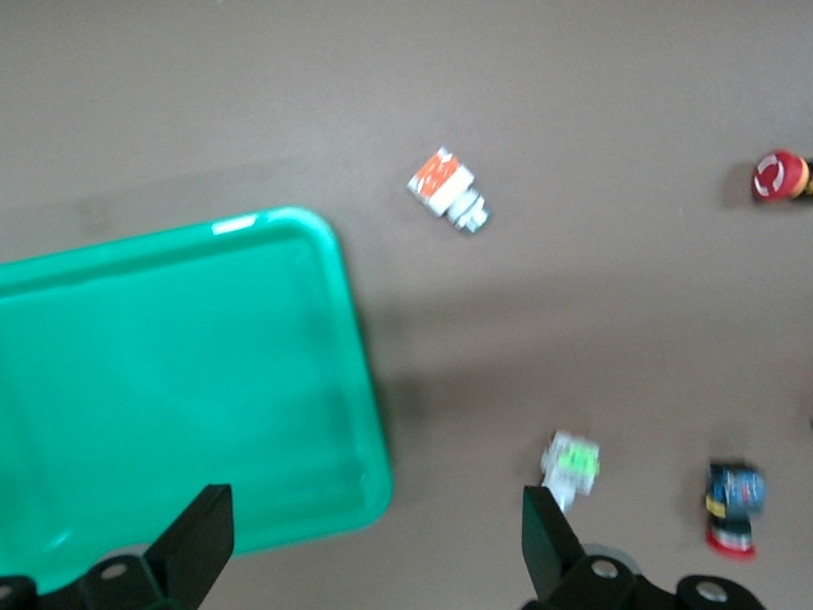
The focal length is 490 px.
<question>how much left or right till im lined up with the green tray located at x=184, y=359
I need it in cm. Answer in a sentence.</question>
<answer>Laterally, the green tray located at x=184, y=359 lies away from the gripper tips by 17.5 centimetres to the left.</answer>
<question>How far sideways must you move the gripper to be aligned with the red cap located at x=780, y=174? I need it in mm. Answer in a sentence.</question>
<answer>Laterally, the red cap located at x=780, y=174 lies away from the gripper tips by 295 millimetres to the right.</answer>
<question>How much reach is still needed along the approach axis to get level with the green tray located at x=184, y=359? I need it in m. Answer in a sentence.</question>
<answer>Moving straight along its axis, the tool tip reaches the level of the green tray located at x=184, y=359 after 0.238 metres.</answer>
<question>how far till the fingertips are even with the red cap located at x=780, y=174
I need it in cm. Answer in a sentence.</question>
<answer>The forward distance from the fingertips along the gripper's pointing direction to the red cap located at x=780, y=174 is 22.5 centimetres.</answer>
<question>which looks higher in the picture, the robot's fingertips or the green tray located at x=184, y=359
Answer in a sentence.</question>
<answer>In the picture, the green tray located at x=184, y=359 appears higher than the robot's fingertips.</answer>
